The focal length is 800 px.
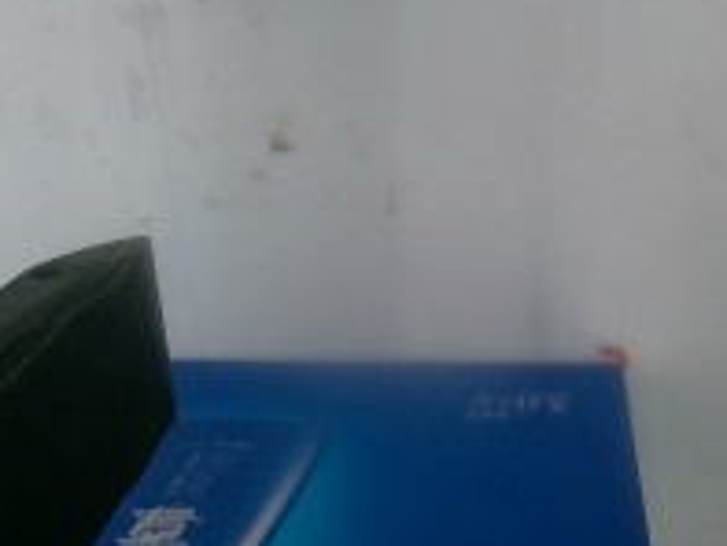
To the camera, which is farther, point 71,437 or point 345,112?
point 345,112

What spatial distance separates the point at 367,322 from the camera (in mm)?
290

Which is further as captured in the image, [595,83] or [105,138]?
[105,138]

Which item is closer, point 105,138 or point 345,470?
point 345,470

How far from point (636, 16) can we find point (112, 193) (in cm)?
18.6

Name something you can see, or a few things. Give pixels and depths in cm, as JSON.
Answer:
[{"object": "carton", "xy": [415, 536], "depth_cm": 20.3}]

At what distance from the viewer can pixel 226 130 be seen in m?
0.28

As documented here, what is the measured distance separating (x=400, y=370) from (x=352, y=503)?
7.4cm

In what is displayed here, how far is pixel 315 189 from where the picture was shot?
0.904ft

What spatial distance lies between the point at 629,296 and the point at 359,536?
12.3 cm

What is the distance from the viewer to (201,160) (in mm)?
281

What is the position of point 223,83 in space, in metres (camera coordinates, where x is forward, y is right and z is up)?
(0.269, -0.045, 0.062)

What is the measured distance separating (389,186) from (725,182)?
11.0cm

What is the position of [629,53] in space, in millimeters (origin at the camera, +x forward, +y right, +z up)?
(237, 82, 68)

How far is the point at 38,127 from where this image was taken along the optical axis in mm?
289

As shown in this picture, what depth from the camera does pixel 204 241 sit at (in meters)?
0.29

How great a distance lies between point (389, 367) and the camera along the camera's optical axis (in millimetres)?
291

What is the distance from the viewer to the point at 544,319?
10.81 inches
